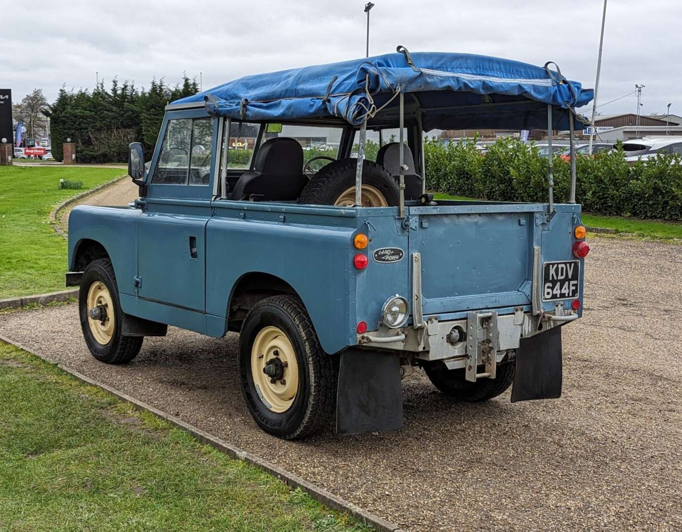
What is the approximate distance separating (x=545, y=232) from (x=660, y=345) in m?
3.20

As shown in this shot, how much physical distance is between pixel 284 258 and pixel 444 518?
1.86 m

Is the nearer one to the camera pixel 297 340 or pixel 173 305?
pixel 297 340

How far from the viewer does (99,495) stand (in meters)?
4.51

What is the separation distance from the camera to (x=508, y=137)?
24.0m

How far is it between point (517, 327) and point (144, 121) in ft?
157

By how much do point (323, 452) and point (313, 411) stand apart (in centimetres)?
29

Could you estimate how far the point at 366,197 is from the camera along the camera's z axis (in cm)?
580

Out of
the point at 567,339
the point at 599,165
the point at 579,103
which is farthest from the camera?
the point at 599,165

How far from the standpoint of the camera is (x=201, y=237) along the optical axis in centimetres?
609

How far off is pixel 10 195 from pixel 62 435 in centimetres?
2188

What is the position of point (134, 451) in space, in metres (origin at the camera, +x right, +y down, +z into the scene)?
(-1.24, 1.11, 5.17)

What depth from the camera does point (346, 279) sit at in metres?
4.77

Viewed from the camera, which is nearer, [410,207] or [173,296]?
[410,207]

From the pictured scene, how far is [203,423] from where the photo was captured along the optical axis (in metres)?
5.85

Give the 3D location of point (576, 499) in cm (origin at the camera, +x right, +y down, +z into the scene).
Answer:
(124, 123, 454)

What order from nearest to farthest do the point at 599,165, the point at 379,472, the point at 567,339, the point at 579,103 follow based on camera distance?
the point at 379,472
the point at 579,103
the point at 567,339
the point at 599,165

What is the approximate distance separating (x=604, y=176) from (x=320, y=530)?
17102 mm

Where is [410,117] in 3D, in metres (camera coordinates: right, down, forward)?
(0.57, -1.22, 7.05)

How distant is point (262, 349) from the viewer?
568 centimetres

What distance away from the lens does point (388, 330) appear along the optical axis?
4922 mm

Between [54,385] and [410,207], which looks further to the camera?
[54,385]

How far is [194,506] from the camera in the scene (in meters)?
4.38
